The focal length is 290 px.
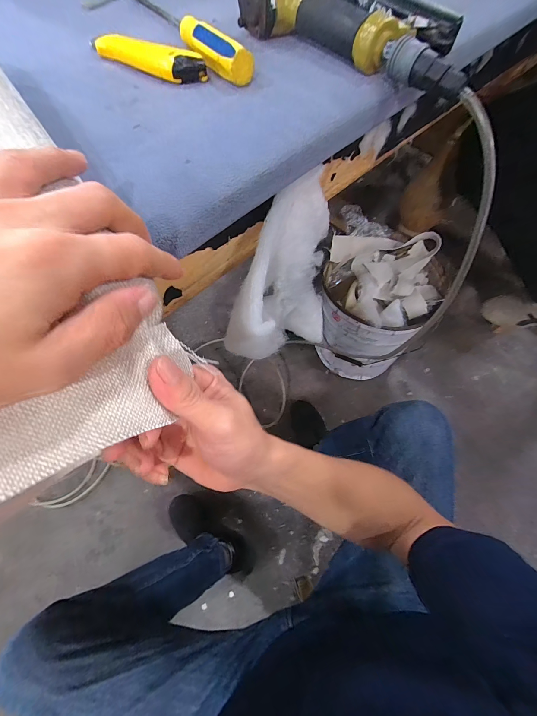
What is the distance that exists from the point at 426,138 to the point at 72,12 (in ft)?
4.60

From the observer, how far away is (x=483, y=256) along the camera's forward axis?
922 mm

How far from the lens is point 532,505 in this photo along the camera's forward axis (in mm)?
706

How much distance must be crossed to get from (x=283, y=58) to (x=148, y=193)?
23.9 centimetres

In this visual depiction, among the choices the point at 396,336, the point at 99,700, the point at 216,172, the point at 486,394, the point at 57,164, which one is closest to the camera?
the point at 57,164

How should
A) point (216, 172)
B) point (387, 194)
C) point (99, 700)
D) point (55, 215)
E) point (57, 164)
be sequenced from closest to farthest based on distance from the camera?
1. point (55, 215)
2. point (57, 164)
3. point (216, 172)
4. point (99, 700)
5. point (387, 194)

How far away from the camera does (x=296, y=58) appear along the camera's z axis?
31.7cm

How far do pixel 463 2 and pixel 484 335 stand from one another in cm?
82.7

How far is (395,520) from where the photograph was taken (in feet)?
1.01

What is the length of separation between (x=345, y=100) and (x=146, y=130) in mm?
189

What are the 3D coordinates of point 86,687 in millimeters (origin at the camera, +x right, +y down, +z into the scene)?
(-229, 414, 369)

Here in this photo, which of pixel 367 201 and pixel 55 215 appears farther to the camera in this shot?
pixel 367 201

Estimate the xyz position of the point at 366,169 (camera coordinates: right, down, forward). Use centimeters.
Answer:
(13.7, -26.4, 41.0)

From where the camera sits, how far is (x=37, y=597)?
760mm

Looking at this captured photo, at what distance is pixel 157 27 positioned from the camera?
1.167 feet

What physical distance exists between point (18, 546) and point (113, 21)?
1.13 m

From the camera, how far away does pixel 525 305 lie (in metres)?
0.80

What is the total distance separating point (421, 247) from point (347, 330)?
10.91 inches

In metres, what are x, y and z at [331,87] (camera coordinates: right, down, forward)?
(0.063, -0.268, 0.291)

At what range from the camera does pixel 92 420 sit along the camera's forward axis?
0.467 feet

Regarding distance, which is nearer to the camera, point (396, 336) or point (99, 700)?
point (99, 700)

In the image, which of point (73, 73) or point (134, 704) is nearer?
point (73, 73)

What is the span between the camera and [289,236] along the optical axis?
1.182 feet
